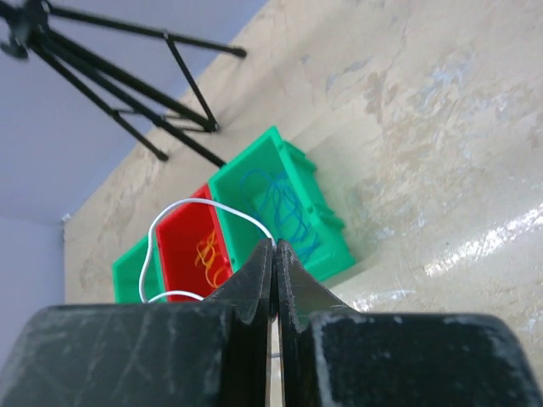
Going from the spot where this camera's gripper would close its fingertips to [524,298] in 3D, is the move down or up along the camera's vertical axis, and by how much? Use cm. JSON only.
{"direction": "down", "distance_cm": 5.8}

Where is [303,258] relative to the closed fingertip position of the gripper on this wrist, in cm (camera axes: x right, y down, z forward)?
(3.2, 4.4, 26.6)

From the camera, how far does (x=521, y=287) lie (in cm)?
28.3

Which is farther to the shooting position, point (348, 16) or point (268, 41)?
point (268, 41)

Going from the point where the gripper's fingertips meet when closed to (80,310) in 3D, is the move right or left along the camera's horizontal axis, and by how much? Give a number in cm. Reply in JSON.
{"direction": "left", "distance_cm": 1.9}

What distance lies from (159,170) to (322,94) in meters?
0.374

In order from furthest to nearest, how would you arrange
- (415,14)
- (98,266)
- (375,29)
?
1. (98,266)
2. (375,29)
3. (415,14)

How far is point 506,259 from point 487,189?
0.222ft

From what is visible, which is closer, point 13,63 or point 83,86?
point 83,86

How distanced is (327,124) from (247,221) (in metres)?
0.168

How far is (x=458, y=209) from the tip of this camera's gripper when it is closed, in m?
0.252

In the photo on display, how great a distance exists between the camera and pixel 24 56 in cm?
35.7

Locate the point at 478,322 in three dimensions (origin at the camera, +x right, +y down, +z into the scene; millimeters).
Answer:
(20, 11, 33)

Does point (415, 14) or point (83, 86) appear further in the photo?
point (83, 86)

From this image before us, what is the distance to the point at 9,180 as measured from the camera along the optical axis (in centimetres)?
77.2

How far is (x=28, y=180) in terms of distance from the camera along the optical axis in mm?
788

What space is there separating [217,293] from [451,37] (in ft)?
1.354

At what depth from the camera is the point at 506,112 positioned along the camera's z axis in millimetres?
320

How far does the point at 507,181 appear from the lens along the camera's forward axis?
307mm

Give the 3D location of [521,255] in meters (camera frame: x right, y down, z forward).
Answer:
(0.212, 0.041, 0.288)

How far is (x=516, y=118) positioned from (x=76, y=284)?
87.4 cm

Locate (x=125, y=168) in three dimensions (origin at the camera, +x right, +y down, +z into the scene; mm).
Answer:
(-350, -92, 760)

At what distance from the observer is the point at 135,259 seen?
529mm

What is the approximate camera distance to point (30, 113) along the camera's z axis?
2.160 feet

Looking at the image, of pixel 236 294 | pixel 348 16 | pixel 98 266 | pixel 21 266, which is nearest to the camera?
pixel 236 294

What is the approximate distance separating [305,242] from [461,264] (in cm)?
17.6

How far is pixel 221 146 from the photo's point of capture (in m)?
0.569
